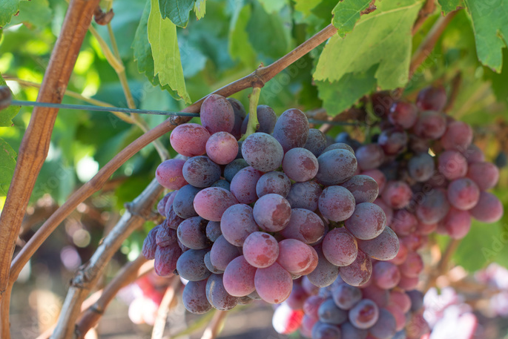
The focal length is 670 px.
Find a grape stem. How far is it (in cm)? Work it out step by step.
Location: (253, 113)
Edge pixels: (248, 136), (256, 86)
Size in the image = √((256 − 248)² + (136 − 86)²) = 51 px
Physical size ≈ 2.8 cm
Distance = focal length × physical size ÷ size in the image = 670 × 2.8 ÷ 51 = 36.8 cm
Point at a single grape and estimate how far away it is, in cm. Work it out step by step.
Location: (213, 202)
Edge pixels: (193, 207), (235, 197)
Size in the image = √((235 − 193)² + (207 − 197)²) = 43 px
Physical size ≈ 2.2 cm
Distance = focal length × physical size ÷ size in the image = 670 × 2.2 ÷ 43 = 34.3 cm
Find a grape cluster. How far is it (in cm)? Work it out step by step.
Location: (263, 208)
Edge pixels: (161, 199), (386, 222)
Size in the image = √((386 − 161)² + (222 − 199)²) = 226 px
Physical size ≈ 12.1 cm
Distance = focal length × physical size ÷ size in the image = 670 × 12.1 ÷ 226 = 35.9 cm
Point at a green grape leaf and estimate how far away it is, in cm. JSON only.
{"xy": [164, 46], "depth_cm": 39.9}
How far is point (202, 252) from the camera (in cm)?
36.8
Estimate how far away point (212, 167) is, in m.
0.368
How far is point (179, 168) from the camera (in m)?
0.376
